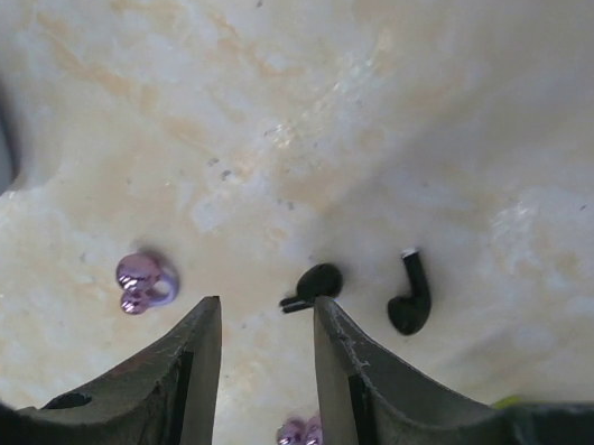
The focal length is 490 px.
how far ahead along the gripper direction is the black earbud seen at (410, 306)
0.6 inches
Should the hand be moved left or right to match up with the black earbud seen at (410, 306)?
right
